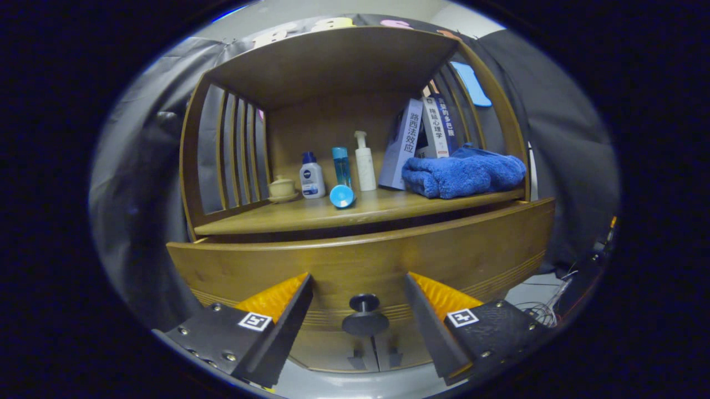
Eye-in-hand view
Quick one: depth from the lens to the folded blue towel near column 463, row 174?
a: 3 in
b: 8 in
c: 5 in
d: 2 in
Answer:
b
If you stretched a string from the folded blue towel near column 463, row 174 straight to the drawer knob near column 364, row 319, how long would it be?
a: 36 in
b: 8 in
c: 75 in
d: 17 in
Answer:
b
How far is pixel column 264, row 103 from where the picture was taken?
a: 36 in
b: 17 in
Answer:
b
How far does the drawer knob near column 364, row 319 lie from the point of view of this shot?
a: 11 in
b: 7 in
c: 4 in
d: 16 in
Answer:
c
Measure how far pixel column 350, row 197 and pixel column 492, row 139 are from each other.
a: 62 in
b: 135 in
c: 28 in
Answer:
c
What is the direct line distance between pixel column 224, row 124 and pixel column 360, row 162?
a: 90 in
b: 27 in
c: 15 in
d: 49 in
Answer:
c
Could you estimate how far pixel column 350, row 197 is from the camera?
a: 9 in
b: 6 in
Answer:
a
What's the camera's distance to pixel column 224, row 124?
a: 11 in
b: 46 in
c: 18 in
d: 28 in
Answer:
a
